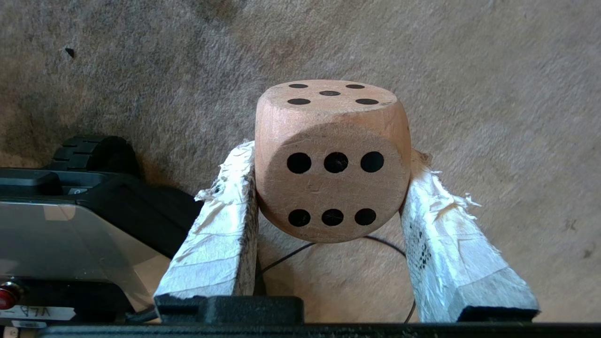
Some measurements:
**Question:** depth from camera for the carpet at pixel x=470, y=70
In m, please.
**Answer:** 0.47 m

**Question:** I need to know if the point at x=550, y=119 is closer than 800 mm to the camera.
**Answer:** yes

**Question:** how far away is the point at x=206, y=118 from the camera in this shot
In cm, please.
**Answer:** 51 cm

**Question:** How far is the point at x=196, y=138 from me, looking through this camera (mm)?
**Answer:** 524 mm

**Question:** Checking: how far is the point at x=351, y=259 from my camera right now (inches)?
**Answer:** 24 in

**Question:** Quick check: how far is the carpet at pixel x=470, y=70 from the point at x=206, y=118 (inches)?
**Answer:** 17 in

